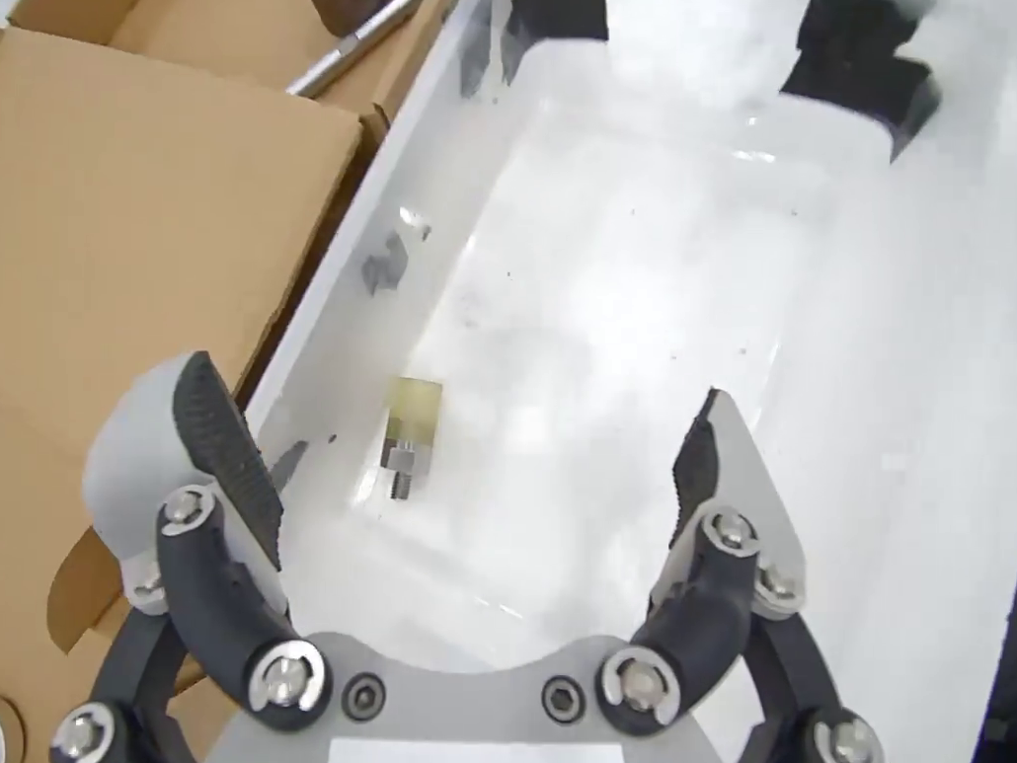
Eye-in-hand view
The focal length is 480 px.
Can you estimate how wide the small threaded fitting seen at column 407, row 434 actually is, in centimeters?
2.5 cm
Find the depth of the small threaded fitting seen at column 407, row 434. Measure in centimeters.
22.7 cm
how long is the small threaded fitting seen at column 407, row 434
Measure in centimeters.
5.8 cm
